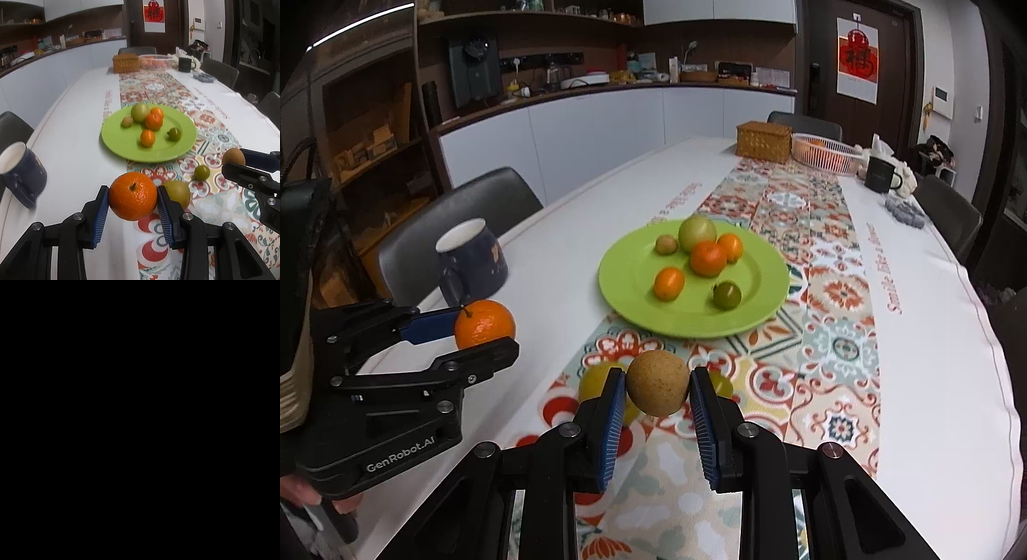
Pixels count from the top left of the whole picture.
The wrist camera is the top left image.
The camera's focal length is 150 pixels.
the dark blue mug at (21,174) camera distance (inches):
7
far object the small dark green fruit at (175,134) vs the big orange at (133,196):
small dark green fruit
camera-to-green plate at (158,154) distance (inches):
11
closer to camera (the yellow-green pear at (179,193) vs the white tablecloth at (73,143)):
yellow-green pear
